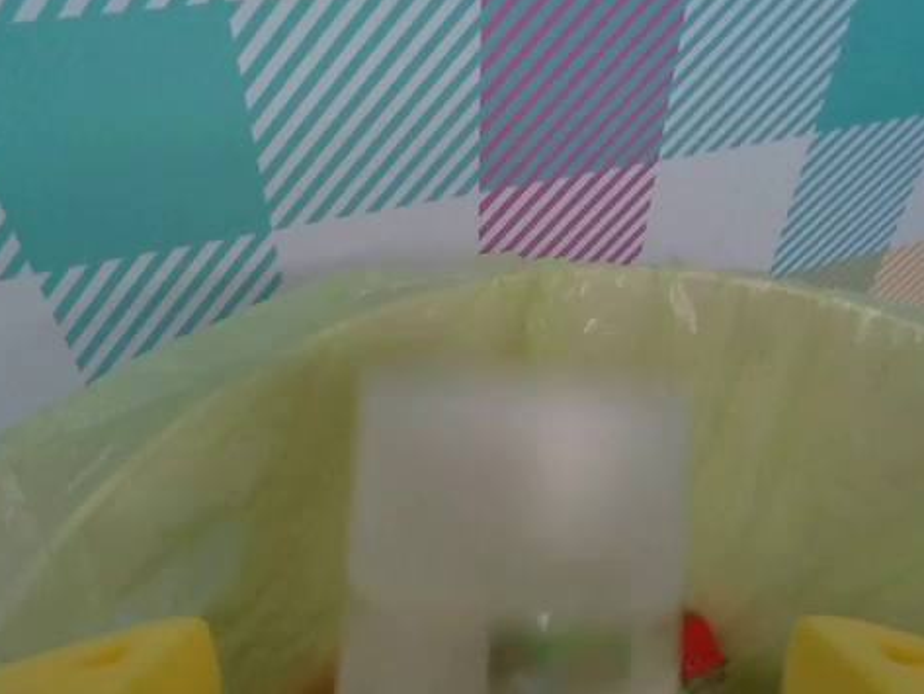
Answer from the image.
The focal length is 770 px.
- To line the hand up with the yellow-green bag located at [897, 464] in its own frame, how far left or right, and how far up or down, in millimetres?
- right 112 mm, down 46 mm
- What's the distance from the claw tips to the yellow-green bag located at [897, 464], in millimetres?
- 165 mm
